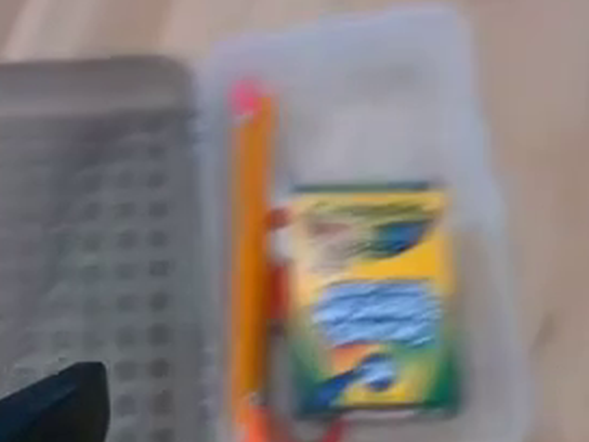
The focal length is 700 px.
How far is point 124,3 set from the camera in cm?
42.7

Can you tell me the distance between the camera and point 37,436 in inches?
3.28

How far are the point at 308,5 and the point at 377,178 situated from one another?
0.115 metres

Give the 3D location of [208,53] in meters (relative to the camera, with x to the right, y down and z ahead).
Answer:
(-0.048, -0.094, 0.406)

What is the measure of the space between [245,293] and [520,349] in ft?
0.427

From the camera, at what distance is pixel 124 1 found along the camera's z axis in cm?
42.8

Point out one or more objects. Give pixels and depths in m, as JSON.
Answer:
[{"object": "orange pencil", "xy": [252, 258], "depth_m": 0.334}, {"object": "green-and-yellow crayon box", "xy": [375, 302], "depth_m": 0.297}]

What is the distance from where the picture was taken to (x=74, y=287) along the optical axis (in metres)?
0.356

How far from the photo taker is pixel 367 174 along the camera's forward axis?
14.31 inches

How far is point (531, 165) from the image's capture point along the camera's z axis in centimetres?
35.3

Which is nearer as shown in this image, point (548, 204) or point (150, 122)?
point (548, 204)

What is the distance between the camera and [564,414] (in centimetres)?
30.7

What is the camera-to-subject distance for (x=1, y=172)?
0.380 metres

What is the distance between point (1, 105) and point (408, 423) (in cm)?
28.2

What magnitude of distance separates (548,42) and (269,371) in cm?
22.5

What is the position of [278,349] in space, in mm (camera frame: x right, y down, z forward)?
(-8, 61, 326)

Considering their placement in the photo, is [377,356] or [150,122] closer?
[377,356]

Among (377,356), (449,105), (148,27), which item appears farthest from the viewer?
(148,27)
